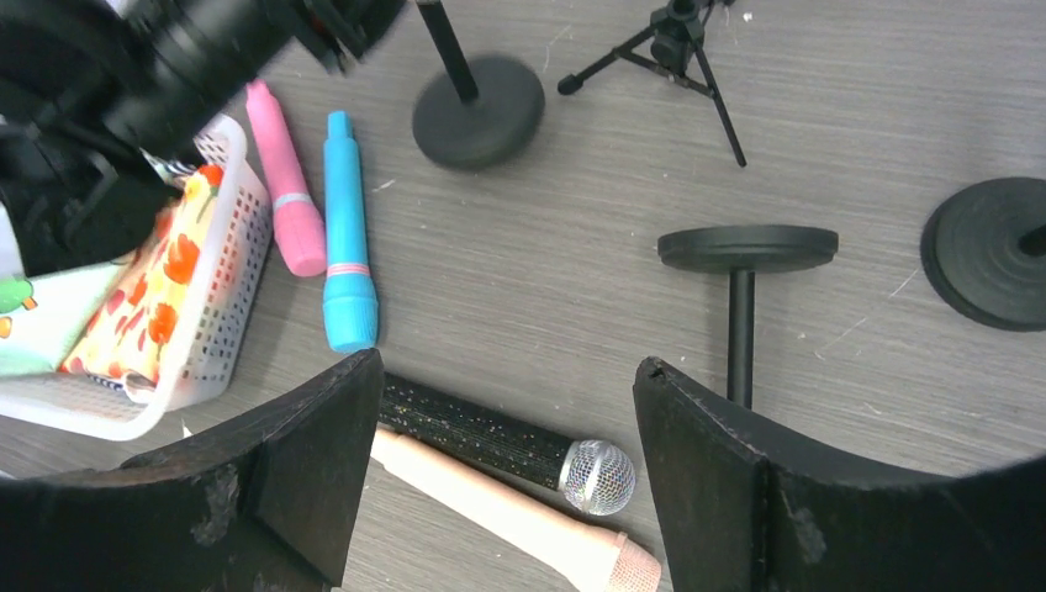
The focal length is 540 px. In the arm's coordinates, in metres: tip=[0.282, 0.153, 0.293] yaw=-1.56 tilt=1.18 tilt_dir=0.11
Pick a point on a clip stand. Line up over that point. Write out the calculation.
Clip stand: at (666, 27)
Where the gripper would land: (594, 429)
Error right in the image ≈ 0.073 m
Error up in the image ≈ 0.272 m
Image right, in the arm's axes = (cos(yaw), sin(yaw)) = (cos(-1.56), sin(-1.56)) = (0.011, -1.000)
Image up, in the arm's axes = (-sin(yaw), cos(yaw)) = (1.000, 0.011)
Move = error right × image right + error up × image up = 0.073 × (0.011, -1.000) + 0.272 × (1.000, 0.011) = (0.273, -0.070) m
New position = tip + move = (0.282, 0.153) + (0.273, -0.070) = (0.555, 0.083) m
Length of the move = √(0.273² + (-0.070)²) = 0.282 m
Lined up before the move (within 0.02 m)? 0.282 ≥ 0.02, so no
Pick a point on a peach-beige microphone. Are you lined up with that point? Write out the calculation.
Peach-beige microphone: at (605, 564)
Where the gripper would land: (594, 429)
Error right in the image ≈ 0.007 m
Error up in the image ≈ -0.088 m
Image right, in the arm's axes = (cos(yaw), sin(yaw)) = (cos(-1.56), sin(-1.56)) = (0.011, -1.000)
Image up, in the arm's axes = (-sin(yaw), cos(yaw)) = (1.000, 0.011)
Move = error right × image right + error up × image up = 0.007 × (0.011, -1.000) + (-0.088) × (1.000, 0.011) = (-0.088, -0.008) m
New position = tip + move = (0.282, 0.153) + (-0.088, -0.008) = (0.194, 0.145) m
Length of the move = √((-0.088)² + (-0.008)²) = 0.088 m
Lined up (within 0.02 m)? 0.088 ≥ 0.02, so no
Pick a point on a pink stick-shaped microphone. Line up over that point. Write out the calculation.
Pink stick-shaped microphone: at (295, 215)
Where the gripper would land: (594, 429)
Error right in the image ≈ -0.249 m
Error up in the image ≈ 0.185 m
Image right, in the arm's axes = (cos(yaw), sin(yaw)) = (cos(-1.56), sin(-1.56)) = (0.011, -1.000)
Image up, in the arm's axes = (-sin(yaw), cos(yaw)) = (1.000, 0.011)
Move = error right × image right + error up × image up = -0.249 × (0.011, -1.000) + 0.185 × (1.000, 0.011) = (0.182, 0.251) m
New position = tip + move = (0.282, 0.153) + (0.182, 0.251) = (0.464, 0.404) m
Length of the move = √(0.182² + 0.251²) = 0.310 m
Lined up before the move (within 0.02 m)? 0.310 ≥ 0.02, so no
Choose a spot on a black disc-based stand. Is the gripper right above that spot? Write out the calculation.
Black disc-based stand: at (481, 101)
Where the gripper would land: (594, 429)
Error right in the image ≈ -0.073 m
Error up in the image ≈ 0.256 m
Image right, in the arm's axes = (cos(yaw), sin(yaw)) = (cos(-1.56), sin(-1.56)) = (0.011, -1.000)
Image up, in the arm's axes = (-sin(yaw), cos(yaw)) = (1.000, 0.011)
Move = error right × image right + error up × image up = -0.073 × (0.011, -1.000) + 0.256 × (1.000, 0.011) = (0.255, 0.076) m
New position = tip + move = (0.282, 0.153) + (0.255, 0.076) = (0.537, 0.229) m
Length of the move = √(0.255² + 0.076²) = 0.266 m
Lined up (within 0.02 m)? 0.266 ≥ 0.02, so no
